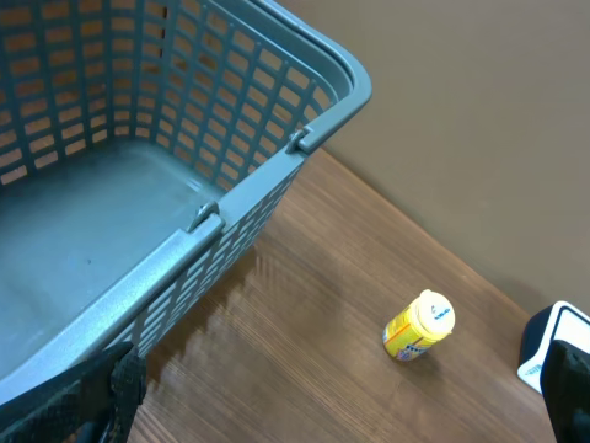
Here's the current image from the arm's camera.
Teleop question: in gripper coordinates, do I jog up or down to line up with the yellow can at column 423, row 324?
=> down
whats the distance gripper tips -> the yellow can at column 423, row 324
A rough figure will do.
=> 40 cm
